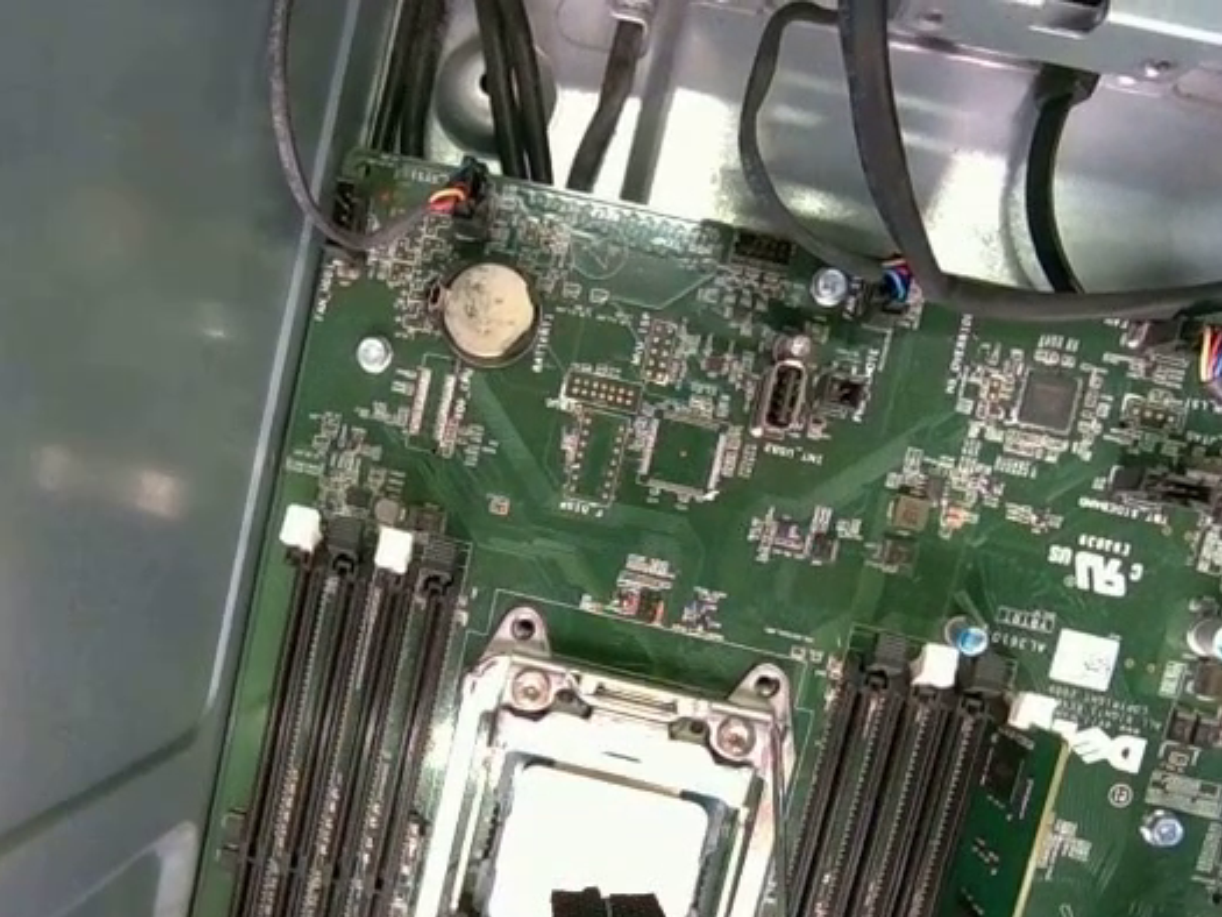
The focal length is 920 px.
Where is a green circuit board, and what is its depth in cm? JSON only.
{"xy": [599, 445], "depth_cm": 20.5}
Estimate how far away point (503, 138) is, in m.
0.211
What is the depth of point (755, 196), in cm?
21.1
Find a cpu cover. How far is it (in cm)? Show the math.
Position in the image: (624, 701)
Edges: (437, 783), (774, 865)
Size in the image = √((774 - 437)² + (865 - 783)²) = 347 px
Real size ≈ 7.9 cm
Depth = focal length × real size / size in the image = 920 × 7.9 / 347 = 20.9 cm
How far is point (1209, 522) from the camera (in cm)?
19.8
